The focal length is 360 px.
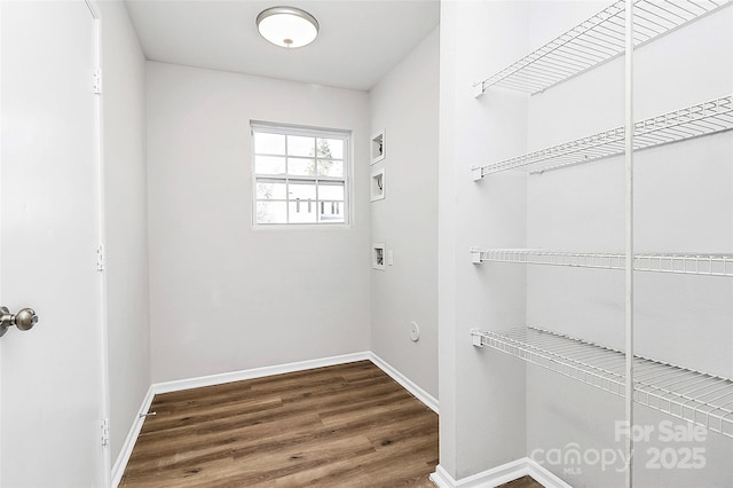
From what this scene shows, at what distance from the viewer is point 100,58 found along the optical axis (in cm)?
157

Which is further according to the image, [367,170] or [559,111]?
[367,170]

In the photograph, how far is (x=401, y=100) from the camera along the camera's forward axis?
2.79 metres

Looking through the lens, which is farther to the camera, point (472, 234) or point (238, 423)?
point (238, 423)

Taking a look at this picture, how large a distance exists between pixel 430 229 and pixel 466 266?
0.88m

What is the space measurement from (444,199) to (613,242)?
688 millimetres

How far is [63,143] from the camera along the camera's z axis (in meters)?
1.21

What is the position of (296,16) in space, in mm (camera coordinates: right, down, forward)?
(-415, -1340, 2102)

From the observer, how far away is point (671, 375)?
1173 millimetres

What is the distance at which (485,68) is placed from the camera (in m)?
1.63

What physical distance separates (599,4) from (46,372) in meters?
2.29

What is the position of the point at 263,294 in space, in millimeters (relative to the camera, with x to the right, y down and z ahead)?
(-877, 436, 3049)

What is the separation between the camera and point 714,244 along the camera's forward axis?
1.10m

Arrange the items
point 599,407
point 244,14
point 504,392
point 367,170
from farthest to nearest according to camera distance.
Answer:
point 367,170 → point 244,14 → point 504,392 → point 599,407

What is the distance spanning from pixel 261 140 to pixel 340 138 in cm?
73

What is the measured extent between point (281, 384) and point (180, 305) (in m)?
1.01

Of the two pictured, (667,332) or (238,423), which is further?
(238,423)

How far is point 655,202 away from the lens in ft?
4.09

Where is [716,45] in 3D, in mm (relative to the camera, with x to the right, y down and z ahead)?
(1065, -605, 1085)

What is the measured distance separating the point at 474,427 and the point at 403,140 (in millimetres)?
2000

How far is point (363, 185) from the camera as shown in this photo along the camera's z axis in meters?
3.33

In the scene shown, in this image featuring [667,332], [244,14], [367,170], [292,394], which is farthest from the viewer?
[367,170]

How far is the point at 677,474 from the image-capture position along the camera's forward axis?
47.0 inches
